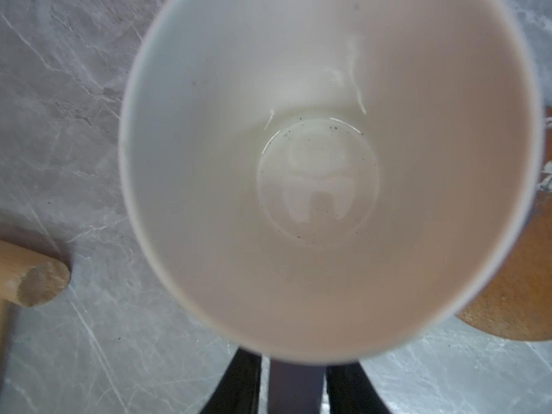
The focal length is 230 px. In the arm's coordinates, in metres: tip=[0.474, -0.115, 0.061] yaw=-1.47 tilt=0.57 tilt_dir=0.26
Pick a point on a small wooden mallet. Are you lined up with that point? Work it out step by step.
Small wooden mallet: pixel (22, 283)
Going straight down, the gripper lands at: (295, 334)
Gap right in the picture ≈ -0.162 m
Gap up in the picture ≈ 0.011 m
Picture right, in the arm's axes = (cos(yaw), sin(yaw)) = (cos(-1.47), sin(-1.47)) = (0.101, -0.995)
Picture up, in the arm's axes = (-sin(yaw), cos(yaw)) = (0.995, 0.101)
Move = gap right × picture right + gap up × picture up = -0.162 × (0.101, -0.995) + 0.011 × (0.995, 0.101) = (-0.005, 0.162) m
Goal = tip + move = (0.474, -0.115) + (-0.005, 0.162) = (0.469, 0.047) m
Length of the move = √((-0.005)² + 0.162²) = 0.162 m
Lined up (within 0.02 m)? 0.162 ≥ 0.02, so no
